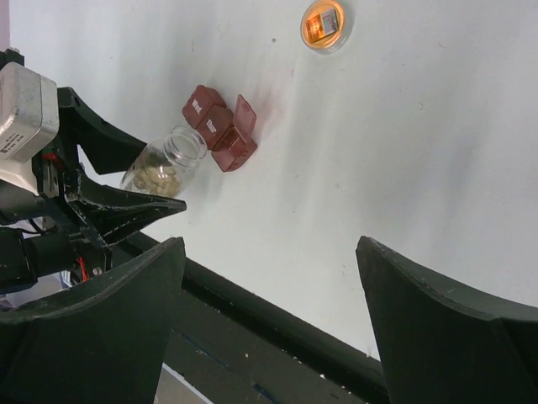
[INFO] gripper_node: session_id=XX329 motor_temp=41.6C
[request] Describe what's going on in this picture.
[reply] A camera looks down past two dark gripper fingers at a pale tabletop. Another black robot gripper reaches in from the left and is around a clear jar with small tan pieces inside. Beside it is a reddish-brown container with an open lid, and a round orange item sits near the top edge.
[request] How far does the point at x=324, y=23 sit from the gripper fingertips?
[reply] It's 19 centimetres.
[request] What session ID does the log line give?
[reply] The session ID is XX329.
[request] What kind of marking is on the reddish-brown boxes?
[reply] Small white lettering
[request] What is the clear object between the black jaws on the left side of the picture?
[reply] Jar
